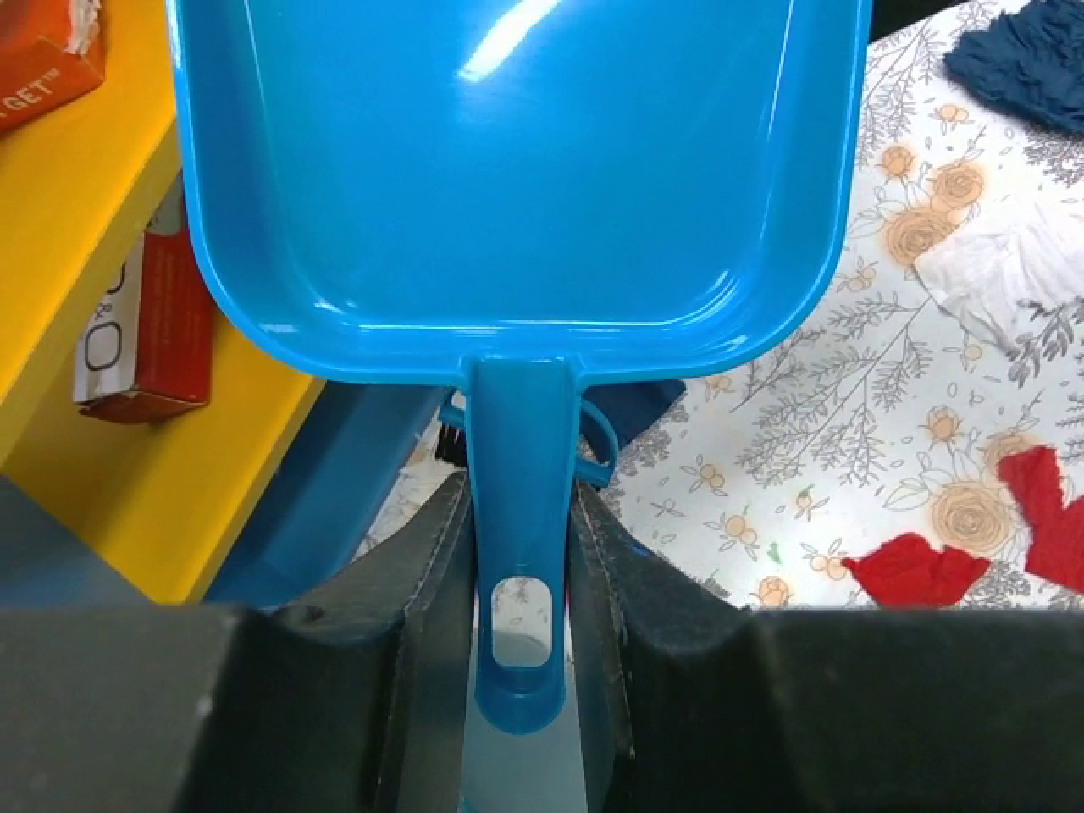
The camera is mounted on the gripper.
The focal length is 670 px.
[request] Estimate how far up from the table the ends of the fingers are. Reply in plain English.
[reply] To bring its tips level with the table, the hand must descend 28.2 centimeters.
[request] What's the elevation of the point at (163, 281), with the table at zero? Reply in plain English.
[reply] The point at (163, 281) is 16.5 centimeters above the table.
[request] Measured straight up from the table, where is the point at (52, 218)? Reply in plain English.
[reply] Measured up from the table, the point at (52, 218) is at 26.7 centimeters.
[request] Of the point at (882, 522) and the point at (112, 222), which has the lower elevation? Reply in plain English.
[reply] The one that's lower is the point at (882, 522).
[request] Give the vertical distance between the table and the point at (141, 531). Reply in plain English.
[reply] Measured up from the table, the point at (141, 531) is at 13.5 centimeters.
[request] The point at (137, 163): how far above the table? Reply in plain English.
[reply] The point at (137, 163) is 26.8 centimeters above the table.
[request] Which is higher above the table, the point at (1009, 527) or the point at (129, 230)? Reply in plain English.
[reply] Of the point at (1009, 527) and the point at (129, 230), the point at (129, 230) is higher.
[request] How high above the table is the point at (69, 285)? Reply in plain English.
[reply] Measured up from the table, the point at (69, 285) is at 26.7 centimeters.
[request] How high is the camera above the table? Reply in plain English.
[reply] The lens's height over the table is 42.7 centimeters.
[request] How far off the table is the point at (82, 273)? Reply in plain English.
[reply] Relative to the table, the height of the point at (82, 273) is 26.6 centimeters.
